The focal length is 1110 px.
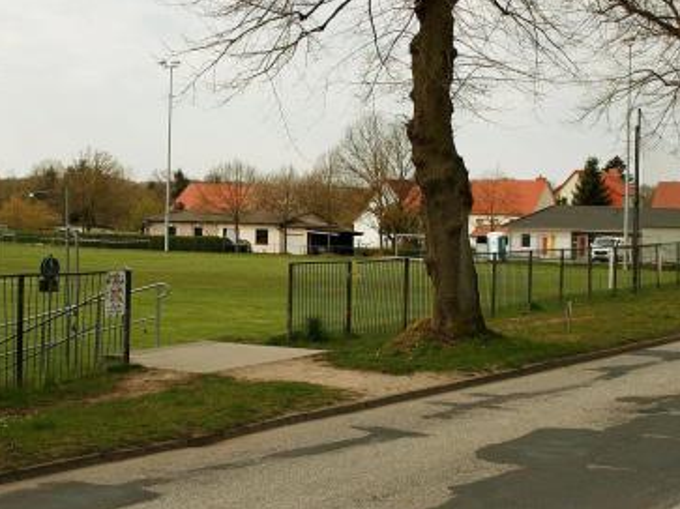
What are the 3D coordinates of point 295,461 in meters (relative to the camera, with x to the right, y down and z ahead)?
(-0.37, 1.71, 9.23)

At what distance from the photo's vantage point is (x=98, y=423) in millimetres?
10201

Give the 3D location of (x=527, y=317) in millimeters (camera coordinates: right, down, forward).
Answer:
(3888, 1299, 23397)

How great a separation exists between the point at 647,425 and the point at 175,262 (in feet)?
184

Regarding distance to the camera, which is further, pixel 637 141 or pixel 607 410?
pixel 637 141

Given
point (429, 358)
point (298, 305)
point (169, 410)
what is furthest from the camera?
point (298, 305)

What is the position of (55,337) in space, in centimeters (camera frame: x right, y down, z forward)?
(-488, 143, 1888)

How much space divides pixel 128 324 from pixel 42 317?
74.8 inches

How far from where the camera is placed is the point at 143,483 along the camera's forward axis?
27.1ft

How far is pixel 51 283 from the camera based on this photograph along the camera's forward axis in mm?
13828

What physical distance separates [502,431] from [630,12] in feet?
60.5

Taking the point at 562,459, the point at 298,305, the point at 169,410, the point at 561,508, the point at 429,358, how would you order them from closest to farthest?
the point at 561,508, the point at 562,459, the point at 169,410, the point at 429,358, the point at 298,305

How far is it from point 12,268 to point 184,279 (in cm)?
859

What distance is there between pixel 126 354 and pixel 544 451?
6493 millimetres

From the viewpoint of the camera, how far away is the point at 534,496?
794 centimetres

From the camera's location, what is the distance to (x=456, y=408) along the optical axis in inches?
482

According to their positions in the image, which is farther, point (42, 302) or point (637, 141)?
point (637, 141)

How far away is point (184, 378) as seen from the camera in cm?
1346

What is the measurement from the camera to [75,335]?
14489 mm

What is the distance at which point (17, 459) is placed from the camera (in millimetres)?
8623

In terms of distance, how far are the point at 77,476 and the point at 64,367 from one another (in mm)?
6703

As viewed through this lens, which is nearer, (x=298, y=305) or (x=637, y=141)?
(x=298, y=305)

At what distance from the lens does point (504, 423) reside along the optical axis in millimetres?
11228
